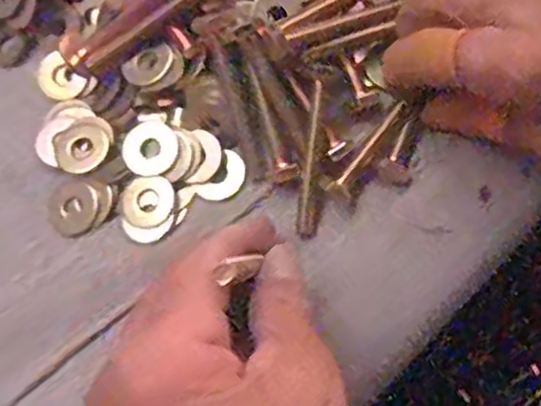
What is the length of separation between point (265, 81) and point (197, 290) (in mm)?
91

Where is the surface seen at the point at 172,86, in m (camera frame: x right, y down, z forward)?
(-0.037, -0.048, 0.278)

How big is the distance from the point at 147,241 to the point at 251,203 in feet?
0.14

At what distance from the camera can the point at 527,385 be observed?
32.3 cm

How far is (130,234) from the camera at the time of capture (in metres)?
0.28

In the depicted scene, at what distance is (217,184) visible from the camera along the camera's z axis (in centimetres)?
27.3

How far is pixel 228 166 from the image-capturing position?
27.3 centimetres

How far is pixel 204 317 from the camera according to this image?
19.8cm

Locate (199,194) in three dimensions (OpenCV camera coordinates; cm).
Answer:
(-2.6, -0.4, 27.5)

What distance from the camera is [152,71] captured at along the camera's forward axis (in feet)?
0.91

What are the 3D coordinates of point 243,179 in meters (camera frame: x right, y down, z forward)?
(-0.009, -0.010, 0.271)

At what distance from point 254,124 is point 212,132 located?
1.8cm

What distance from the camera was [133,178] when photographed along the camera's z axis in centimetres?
27.7

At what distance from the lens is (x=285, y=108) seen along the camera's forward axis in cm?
25.6

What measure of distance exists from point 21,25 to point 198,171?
102 millimetres

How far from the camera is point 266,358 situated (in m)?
0.20
